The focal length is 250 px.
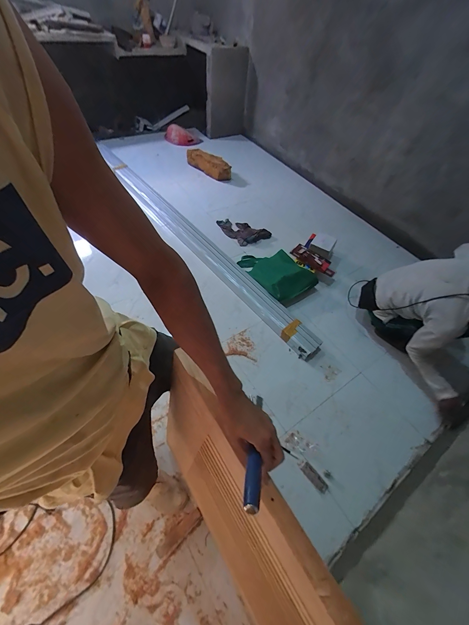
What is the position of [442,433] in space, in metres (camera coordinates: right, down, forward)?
(0.969, 0.564, 1.176)

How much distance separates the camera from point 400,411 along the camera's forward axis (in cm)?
129.7

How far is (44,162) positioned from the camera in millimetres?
193

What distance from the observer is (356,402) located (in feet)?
4.30

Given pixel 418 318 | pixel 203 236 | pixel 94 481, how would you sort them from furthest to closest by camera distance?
1. pixel 203 236
2. pixel 418 318
3. pixel 94 481

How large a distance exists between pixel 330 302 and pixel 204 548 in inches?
56.15

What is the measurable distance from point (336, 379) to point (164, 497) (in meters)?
1.01

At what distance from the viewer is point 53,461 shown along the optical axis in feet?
1.02

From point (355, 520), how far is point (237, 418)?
104.4 centimetres

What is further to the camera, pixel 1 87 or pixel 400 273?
pixel 400 273

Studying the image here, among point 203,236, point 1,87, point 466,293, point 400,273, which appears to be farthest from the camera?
point 203,236

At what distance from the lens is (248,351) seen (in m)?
1.45

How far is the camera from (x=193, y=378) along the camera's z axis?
1.738 feet

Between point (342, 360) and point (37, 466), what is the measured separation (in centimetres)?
146.0

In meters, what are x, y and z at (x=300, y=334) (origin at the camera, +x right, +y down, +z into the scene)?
(0.391, 0.132, 1.496)

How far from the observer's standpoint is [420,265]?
1.30 metres

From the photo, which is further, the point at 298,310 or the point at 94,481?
the point at 298,310

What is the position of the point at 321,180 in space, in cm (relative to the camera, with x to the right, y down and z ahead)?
(84.6, -128.0, 245.1)

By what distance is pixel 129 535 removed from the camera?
964 millimetres

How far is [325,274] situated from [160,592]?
5.787 ft

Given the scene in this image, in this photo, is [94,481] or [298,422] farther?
[298,422]

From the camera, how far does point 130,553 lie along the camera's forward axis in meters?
0.93

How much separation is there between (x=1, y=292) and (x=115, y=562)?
1.20 metres
